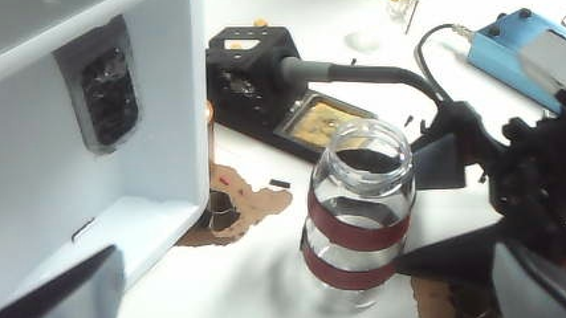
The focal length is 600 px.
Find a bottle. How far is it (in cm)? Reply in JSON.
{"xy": [359, 216], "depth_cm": 33.9}
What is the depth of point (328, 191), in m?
0.35
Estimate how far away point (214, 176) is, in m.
0.49
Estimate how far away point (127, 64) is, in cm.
32.2
